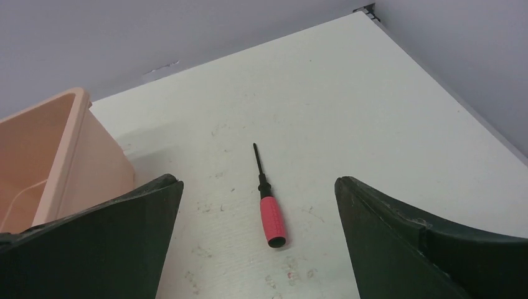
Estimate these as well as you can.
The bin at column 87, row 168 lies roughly 22 cm from the fingertips.
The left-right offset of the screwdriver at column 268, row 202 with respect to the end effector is 1 cm to the right.
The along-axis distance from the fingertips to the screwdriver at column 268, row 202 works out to 6 cm.
